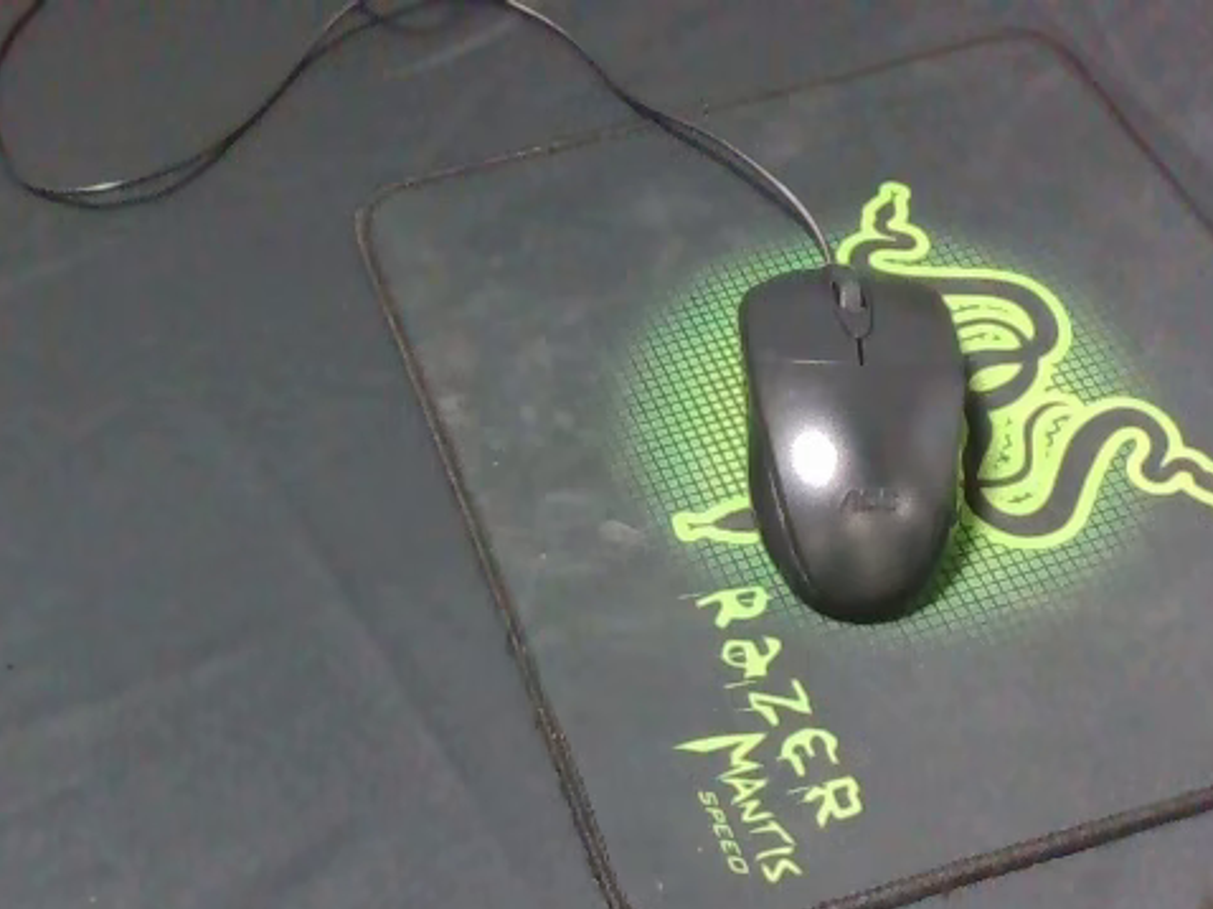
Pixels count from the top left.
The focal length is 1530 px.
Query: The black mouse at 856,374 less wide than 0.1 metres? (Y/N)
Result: Y
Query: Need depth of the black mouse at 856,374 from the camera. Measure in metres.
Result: Around 0.402 metres.
